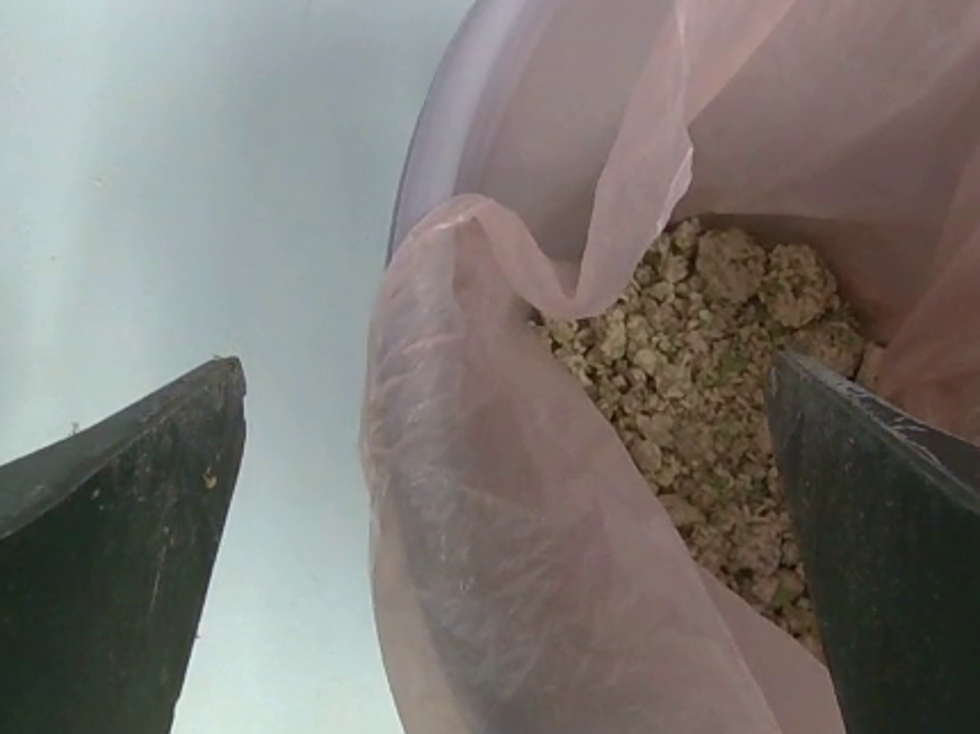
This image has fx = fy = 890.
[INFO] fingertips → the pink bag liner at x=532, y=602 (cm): 4
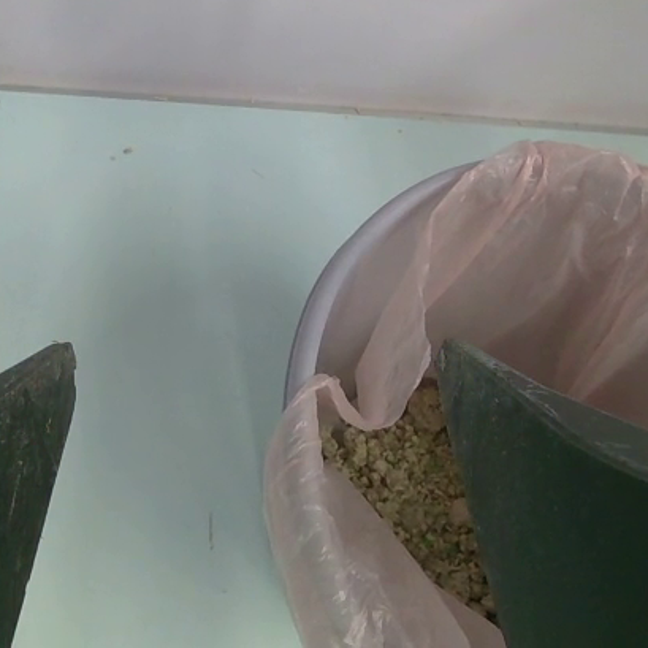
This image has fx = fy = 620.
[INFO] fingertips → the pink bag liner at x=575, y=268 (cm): 18
